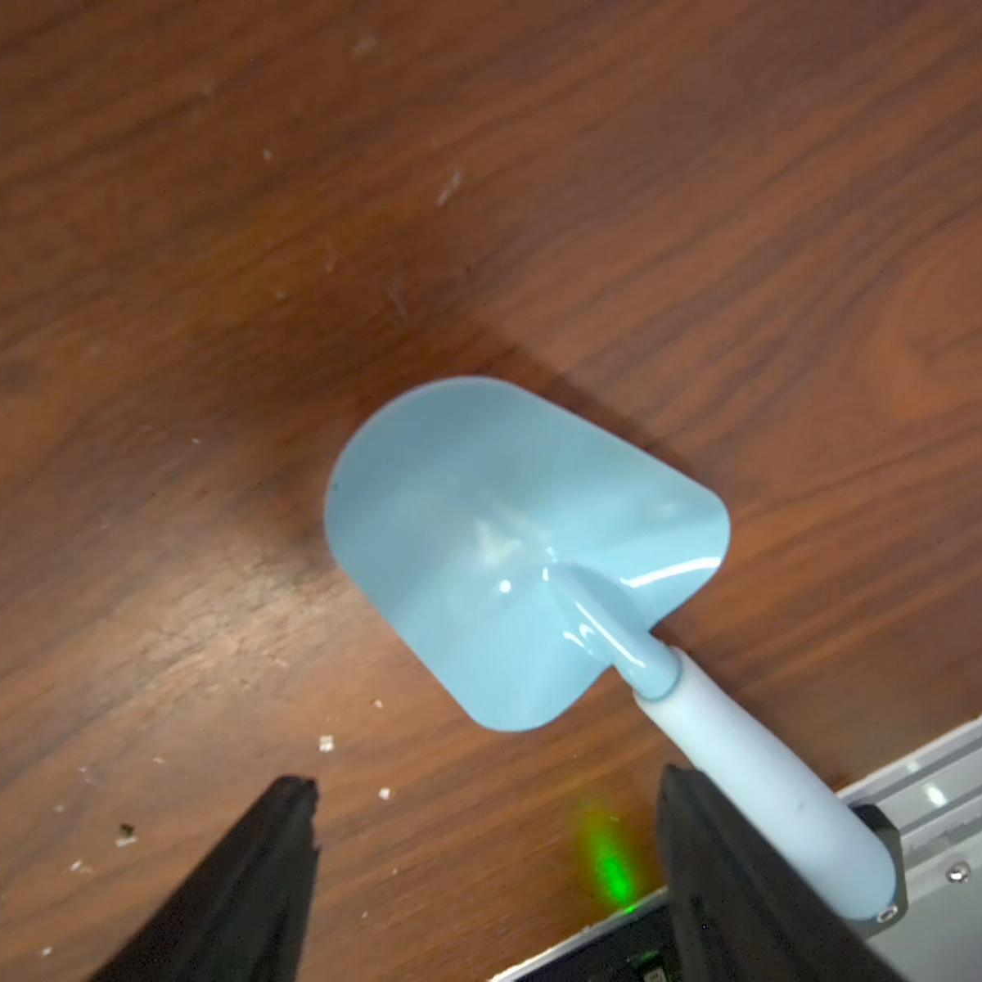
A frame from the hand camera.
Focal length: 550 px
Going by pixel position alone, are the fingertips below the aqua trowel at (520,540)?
yep
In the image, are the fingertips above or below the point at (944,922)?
above
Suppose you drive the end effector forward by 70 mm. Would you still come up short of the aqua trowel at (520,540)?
nope
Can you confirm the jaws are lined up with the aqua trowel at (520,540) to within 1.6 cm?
nope
